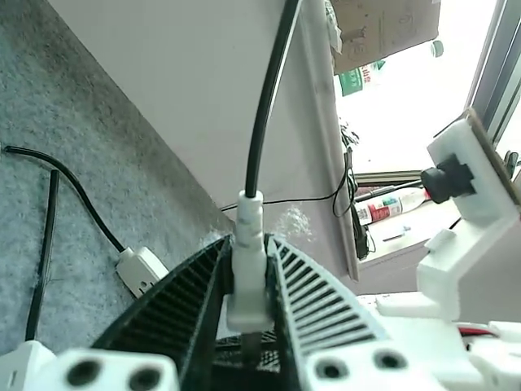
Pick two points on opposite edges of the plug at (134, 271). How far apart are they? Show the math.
Physical span ≈ 3.3 cm
Opposite edges: (123, 281), (154, 255)
Span in pixels = √((154 − 123)² + (281 − 255)²) = 40 px
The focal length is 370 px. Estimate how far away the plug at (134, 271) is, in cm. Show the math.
Depth = focal length × physical span ÷ span in pixels = 370 × 3.3 ÷ 40 = 30.5 cm
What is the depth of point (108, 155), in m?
0.376
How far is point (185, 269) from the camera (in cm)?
10.8
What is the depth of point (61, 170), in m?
0.286
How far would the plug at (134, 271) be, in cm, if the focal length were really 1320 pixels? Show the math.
Depth = focal length × physical span ÷ span in pixels = 1320 × 3.3 ÷ 40 = 108.9 cm
